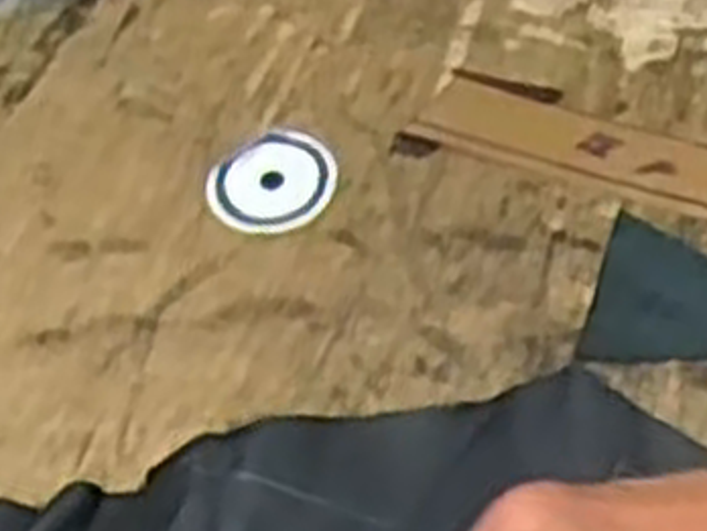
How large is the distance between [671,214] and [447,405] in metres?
0.094

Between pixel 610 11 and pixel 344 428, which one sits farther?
pixel 610 11

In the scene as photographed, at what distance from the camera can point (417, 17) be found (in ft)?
1.745

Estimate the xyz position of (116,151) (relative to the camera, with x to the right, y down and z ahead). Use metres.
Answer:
(-0.074, -0.036, 0.512)

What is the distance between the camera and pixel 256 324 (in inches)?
18.30

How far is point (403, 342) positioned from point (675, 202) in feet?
0.305

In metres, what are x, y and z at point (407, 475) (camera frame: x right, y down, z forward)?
(0.014, 0.055, 0.421)

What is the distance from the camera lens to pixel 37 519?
421 mm

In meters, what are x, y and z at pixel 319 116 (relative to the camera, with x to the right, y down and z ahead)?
(-0.011, -0.047, 0.511)

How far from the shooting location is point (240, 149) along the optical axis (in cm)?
50.2

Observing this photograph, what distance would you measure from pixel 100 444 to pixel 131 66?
0.144 meters

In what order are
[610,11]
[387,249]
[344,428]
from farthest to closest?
1. [610,11]
2. [387,249]
3. [344,428]

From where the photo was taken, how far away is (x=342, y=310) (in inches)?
18.29

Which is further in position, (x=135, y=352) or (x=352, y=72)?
(x=352, y=72)

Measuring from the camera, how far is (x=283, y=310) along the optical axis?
1.526 feet

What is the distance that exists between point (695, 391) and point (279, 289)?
0.125 m

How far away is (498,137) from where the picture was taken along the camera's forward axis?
0.494m

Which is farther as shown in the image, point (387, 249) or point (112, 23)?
point (112, 23)

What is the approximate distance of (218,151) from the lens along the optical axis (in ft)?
1.664

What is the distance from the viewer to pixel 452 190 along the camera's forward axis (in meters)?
0.483

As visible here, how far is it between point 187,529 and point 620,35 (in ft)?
0.721

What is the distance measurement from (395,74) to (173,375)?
0.418 feet

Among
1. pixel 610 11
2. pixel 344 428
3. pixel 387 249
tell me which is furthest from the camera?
pixel 610 11
